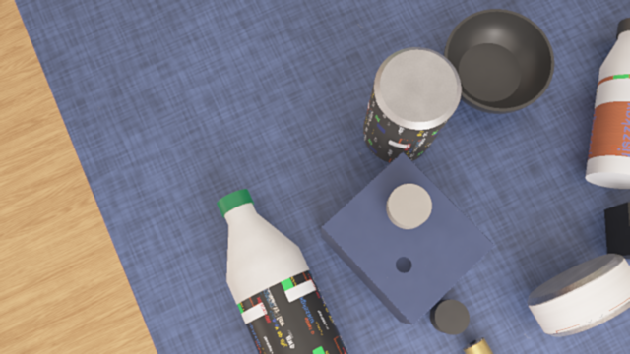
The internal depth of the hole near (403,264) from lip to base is 7 mm.
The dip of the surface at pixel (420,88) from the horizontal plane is 0°.
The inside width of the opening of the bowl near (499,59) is 95 mm.
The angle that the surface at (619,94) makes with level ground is 38°.
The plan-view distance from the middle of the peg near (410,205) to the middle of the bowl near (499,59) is 173 mm.
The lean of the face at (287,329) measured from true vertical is 87°.
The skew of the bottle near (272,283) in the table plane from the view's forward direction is 24°.
